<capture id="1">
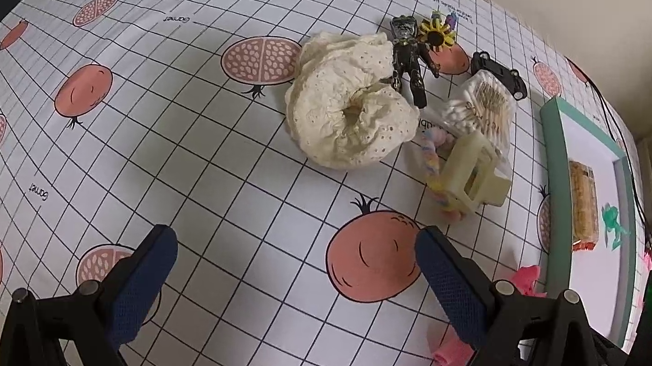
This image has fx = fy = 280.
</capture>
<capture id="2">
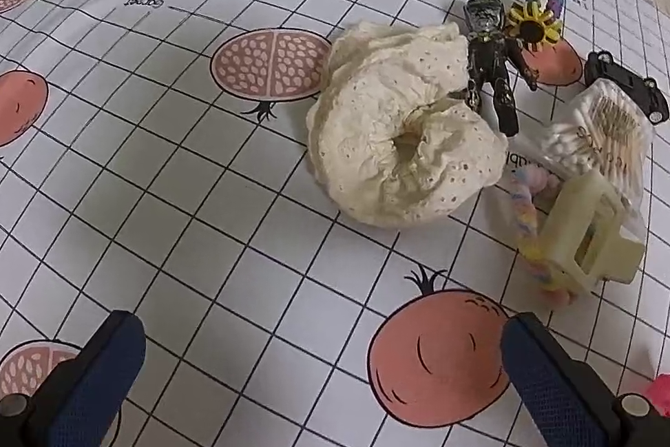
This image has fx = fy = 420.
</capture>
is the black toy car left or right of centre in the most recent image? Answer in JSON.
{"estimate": "right"}

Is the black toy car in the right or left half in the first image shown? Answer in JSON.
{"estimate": "right"}

